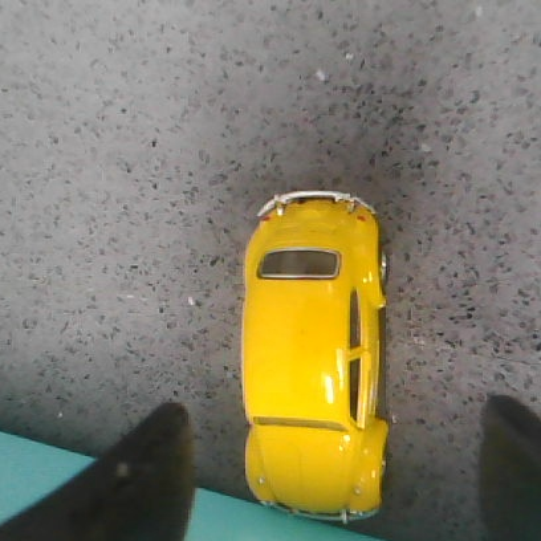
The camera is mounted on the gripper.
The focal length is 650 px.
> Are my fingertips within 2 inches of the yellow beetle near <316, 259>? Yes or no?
No.
